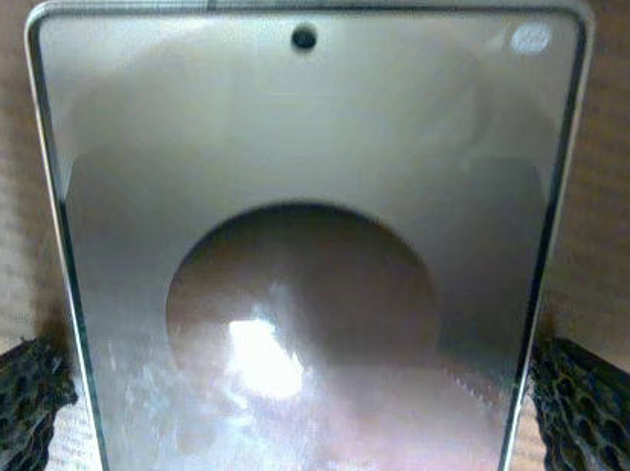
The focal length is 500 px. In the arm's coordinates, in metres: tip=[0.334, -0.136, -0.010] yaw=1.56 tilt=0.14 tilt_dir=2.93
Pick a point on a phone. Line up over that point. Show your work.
Phone: pixel (305, 227)
Spot straight below the gripper: (281, 372)
Error right in the picture: about 0.004 m
Error up in the picture: about 0.030 m
Picture right, in the arm's axes = (cos(yaw), sin(yaw)) = (cos(1.56), sin(1.56)) = (0.011, 1.000)
Picture up, in the arm's axes = (-sin(yaw), cos(yaw)) = (-1.000, 0.011)
Move = error right * picture right + error up * picture up = 0.004 * (0.011, 1.000) + 0.030 * (-1.000, 0.011) = (-0.030, 0.004) m
New position = tip + move = (0.334, -0.136) + (-0.030, 0.004) = (0.304, -0.132) m
Length of the move = sqrt((-0.030)^2 + 0.004^2) = 0.030 m
Lined up already (within 0.02 m)? 0.030 >= 0.02, so no
